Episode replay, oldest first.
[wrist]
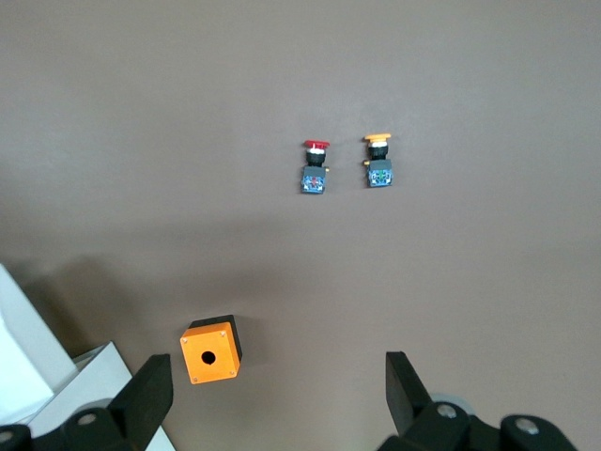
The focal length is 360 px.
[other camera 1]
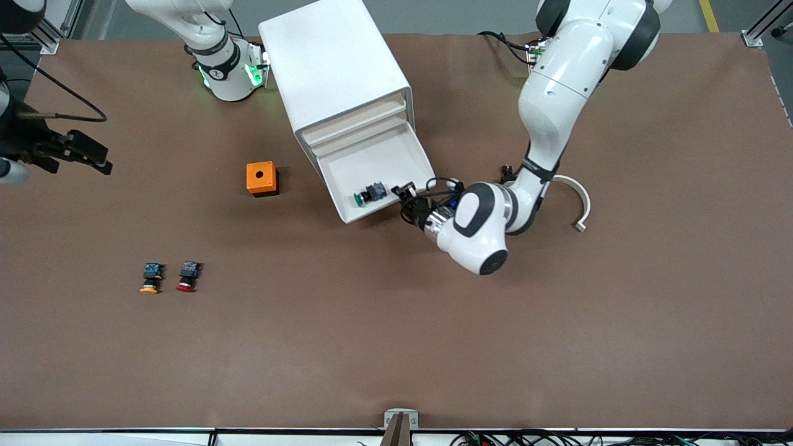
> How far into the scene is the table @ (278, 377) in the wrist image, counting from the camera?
24.5 in
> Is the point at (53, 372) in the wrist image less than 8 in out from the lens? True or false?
False
